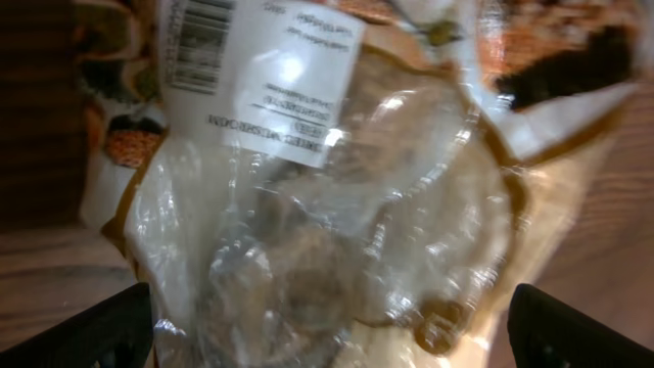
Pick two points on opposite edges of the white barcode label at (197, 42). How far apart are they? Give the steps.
Real span ≈ 1.2 cm
Opposite edges: (179, 39), (222, 47)
Span in the image = sqrt((222 - 179)^2 + (47 - 39)^2) = 44 px
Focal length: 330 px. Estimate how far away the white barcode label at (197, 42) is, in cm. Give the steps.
Distance from the camera = focal length * real span / span in the image = 330 * 1.2 / 44 = 9.0 cm
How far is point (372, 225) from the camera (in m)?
0.147
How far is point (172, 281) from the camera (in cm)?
11.8
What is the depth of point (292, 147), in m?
0.121
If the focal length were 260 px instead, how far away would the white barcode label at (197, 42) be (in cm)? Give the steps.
Distance from the camera = focal length * real span / span in the image = 260 * 1.2 / 44 = 7.1 cm
